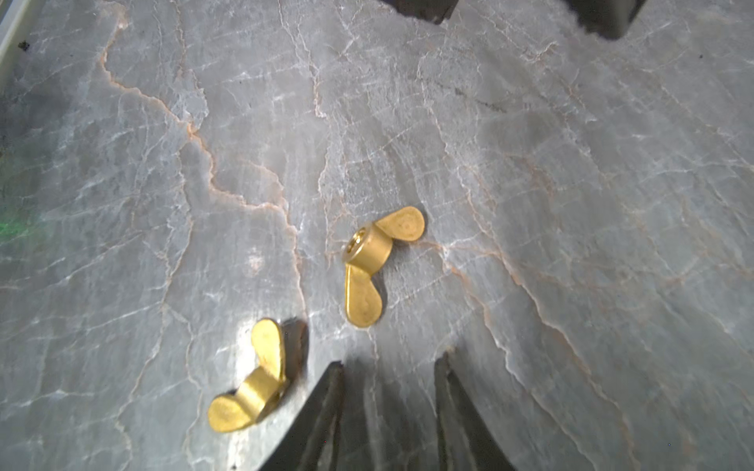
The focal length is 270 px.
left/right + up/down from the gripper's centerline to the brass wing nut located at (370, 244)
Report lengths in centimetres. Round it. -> left by 0; up by 4
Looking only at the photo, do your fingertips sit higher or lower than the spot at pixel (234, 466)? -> higher
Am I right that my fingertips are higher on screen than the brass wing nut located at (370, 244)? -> no
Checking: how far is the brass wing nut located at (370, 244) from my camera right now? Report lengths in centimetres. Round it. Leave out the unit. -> 10
